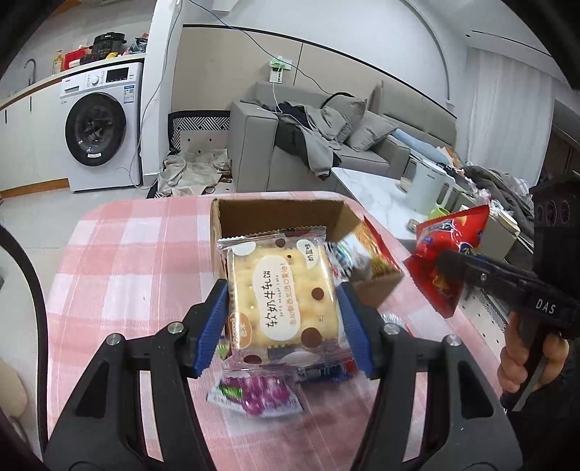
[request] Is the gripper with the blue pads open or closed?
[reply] Closed around a packet.
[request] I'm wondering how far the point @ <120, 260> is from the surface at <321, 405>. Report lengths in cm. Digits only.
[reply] 44.3
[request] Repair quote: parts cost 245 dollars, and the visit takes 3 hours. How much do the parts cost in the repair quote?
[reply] 245 dollars.
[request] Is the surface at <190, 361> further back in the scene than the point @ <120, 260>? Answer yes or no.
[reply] no
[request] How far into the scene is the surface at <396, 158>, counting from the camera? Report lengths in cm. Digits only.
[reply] 192.0
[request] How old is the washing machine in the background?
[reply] I can't tell from the photo.
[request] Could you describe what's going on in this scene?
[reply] A gripper with blue pads is holding a clear packet of round, cookie-like items in front of an open cardboard box on a pink checked surface. Other colourful snack packets are in and around the box, and a hand on the right holds another gripper with a red packet. Behind are a grey sofa with clothes on it, a white table and a front-loading washing machine.
